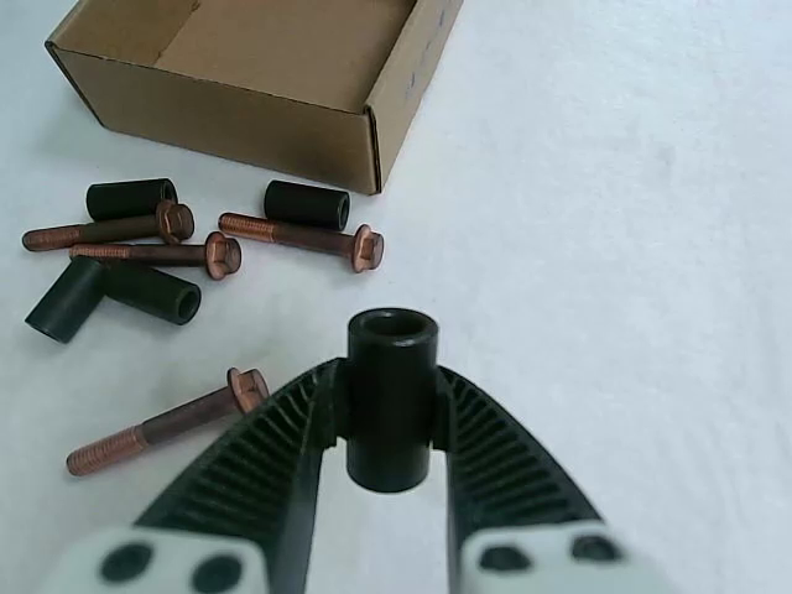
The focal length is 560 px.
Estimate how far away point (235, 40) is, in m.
0.307
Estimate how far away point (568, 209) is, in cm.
25.2
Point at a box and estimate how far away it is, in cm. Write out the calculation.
Location: (301, 87)
Endpoints: (81, 97), (421, 97)
Size in pixels = 421 - 81 = 340 px
Physical size: about 16.0 cm
Distance = focal length * physical size / size in pixels = 560 * 16.0 / 340 = 26.4 cm
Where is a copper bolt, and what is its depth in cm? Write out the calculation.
Location: (171, 223)
Endpoints: (39, 229), (193, 220)
Size in pixels = sqrt((193 - 39)^2 + (229 - 220)^2) = 154 px
Physical size: about 6.9 cm
Distance = focal length * physical size / size in pixels = 560 * 6.9 / 154 = 25.1 cm
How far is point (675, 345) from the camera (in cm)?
22.1
